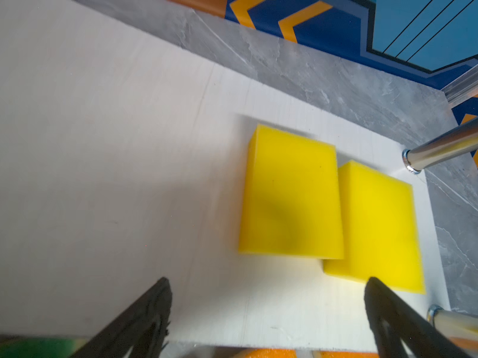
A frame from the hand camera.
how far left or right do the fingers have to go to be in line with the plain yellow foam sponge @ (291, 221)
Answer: Approximately 1.6 centimetres to the right.
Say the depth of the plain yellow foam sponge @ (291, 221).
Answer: Approximately 13.3 centimetres.
